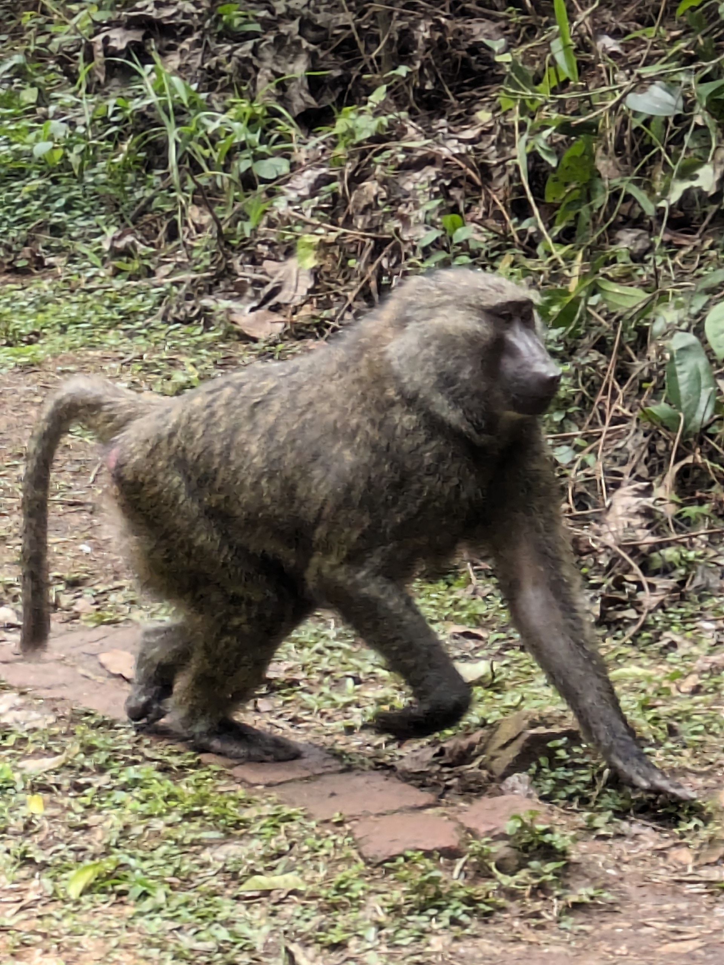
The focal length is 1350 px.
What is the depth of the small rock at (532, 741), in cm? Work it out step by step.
Opposite edges: (483, 766), (572, 720)
True size ≈ 27.5 cm
Size in pixels = √((572 - 483)² + (766 - 720)²) = 100 px
Depth = focal length · true size / size in pixels = 1350 · 27.5 / 100 = 371.2 cm
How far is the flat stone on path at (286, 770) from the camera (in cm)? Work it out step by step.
Opposite edges: (234, 776), (331, 755)
True size ≈ 27.1 cm
Size in pixels = √((331 - 234)² + (776 - 755)²) = 99 px
Depth = focal length · true size / size in pixels = 1350 · 27.1 / 99 = 369.5 cm
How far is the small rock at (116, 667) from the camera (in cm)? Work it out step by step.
Opposite edges: (97, 655), (134, 672)
True size ≈ 13.1 cm
Size in pixels = √((134 - 97)² + (672 - 655)²) = 41 px
Depth = focal length · true size / size in pixels = 1350 · 13.1 / 41 = 431.3 cm
